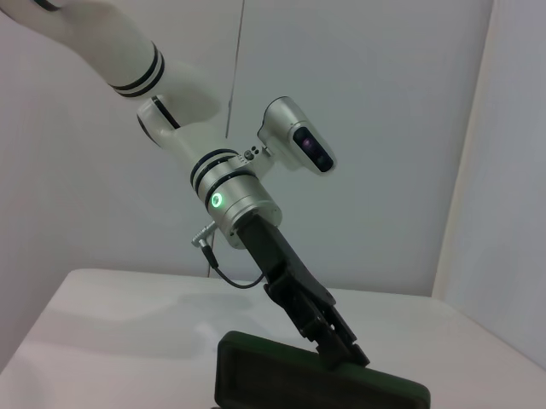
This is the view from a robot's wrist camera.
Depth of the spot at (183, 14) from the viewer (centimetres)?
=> Around 69.4 cm.
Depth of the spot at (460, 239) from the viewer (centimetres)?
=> Around 80.3 cm.
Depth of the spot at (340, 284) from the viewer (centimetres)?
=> Around 81.6 cm.
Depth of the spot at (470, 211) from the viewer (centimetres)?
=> Around 78.6 cm.
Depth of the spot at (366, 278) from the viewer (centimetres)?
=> Around 82.3 cm.
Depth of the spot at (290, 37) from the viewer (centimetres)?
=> Around 72.7 cm.
